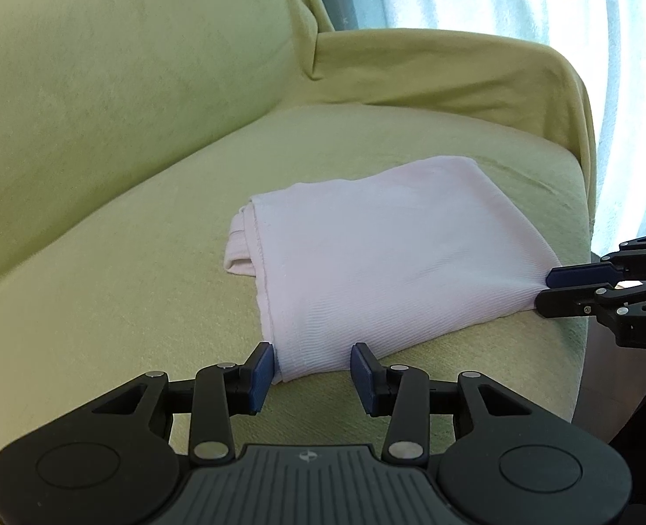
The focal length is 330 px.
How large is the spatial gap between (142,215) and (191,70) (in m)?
0.26

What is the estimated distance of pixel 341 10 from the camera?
640mm

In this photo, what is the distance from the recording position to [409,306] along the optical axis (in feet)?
0.57

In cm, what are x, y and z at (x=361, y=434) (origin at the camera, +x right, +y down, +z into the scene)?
(1.9, 7.9, 13.6)

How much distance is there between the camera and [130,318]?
0.21 m

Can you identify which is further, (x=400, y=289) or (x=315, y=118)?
(x=315, y=118)

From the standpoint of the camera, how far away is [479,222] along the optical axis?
23.1 centimetres

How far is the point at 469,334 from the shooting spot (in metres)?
0.17

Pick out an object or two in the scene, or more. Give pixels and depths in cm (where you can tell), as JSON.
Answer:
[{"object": "bright curtain", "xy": [532, 9]}, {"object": "folded pale pink garment", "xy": [391, 255], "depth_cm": 19.7}, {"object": "green sofa seat", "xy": [114, 290], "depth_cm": 23.4}, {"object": "armrest", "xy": [465, 70], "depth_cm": 49.7}]

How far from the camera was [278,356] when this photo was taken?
15.3 centimetres

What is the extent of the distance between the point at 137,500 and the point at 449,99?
690 mm

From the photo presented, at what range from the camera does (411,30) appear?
0.51 metres

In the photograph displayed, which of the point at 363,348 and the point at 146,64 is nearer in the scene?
the point at 363,348

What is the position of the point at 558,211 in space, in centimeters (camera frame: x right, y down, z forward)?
(25.0, -5.8, 27.8)

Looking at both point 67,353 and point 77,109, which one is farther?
point 77,109

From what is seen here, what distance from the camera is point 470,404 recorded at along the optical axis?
7.5cm

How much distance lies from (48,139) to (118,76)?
127 millimetres

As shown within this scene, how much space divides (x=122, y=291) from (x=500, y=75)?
65.5 cm
